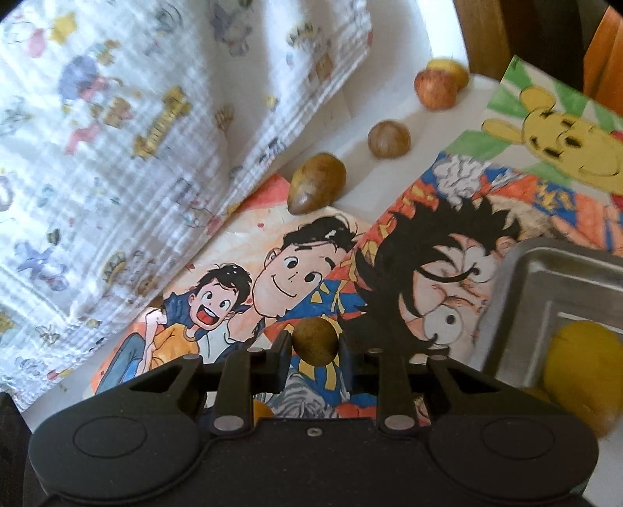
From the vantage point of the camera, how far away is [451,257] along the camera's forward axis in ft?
0.691

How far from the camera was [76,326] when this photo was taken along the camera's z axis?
0.771 feet

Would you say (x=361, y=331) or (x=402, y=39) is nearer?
(x=361, y=331)

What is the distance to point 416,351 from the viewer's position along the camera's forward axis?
183mm

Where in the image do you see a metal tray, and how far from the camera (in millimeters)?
[545, 296], 156 millimeters

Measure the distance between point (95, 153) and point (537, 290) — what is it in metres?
0.361

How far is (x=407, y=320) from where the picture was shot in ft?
0.651

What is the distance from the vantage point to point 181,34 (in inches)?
6.54

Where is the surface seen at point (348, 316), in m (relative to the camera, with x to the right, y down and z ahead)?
(0.026, 0.036, 0.218)

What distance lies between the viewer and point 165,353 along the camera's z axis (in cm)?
26.9

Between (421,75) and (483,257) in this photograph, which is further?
(421,75)

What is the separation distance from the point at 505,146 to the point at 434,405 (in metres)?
0.305

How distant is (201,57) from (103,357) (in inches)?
14.29

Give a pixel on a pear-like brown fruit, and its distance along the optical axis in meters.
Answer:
(317,183), 0.273 meters

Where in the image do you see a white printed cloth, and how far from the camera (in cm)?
[136, 137], 19.7 cm

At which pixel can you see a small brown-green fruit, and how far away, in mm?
(314,340), 135 mm

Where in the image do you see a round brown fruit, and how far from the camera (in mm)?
(388,139), 292 mm

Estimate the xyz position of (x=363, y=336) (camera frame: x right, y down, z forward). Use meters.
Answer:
(0.035, 0.049, 0.204)

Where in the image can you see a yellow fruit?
[584, 363]

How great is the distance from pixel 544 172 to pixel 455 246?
0.134m

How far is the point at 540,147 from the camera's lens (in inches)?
9.11

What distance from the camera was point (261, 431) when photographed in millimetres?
54

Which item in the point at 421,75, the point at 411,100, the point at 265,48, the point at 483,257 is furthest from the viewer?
the point at 411,100
